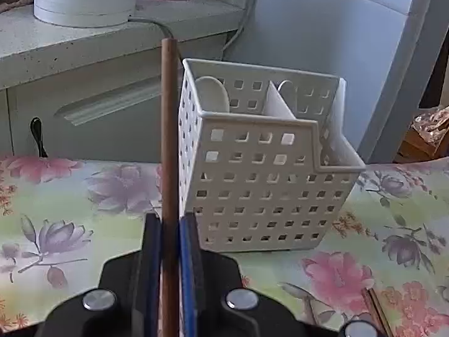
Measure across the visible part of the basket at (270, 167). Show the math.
Actual size ~ 16.3 cm
Edge pixels: (271, 67), (271, 250)
Apparent size = 250 - 67 = 183 px
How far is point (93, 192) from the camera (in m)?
0.372
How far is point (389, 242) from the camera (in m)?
0.362
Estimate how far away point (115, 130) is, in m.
0.633
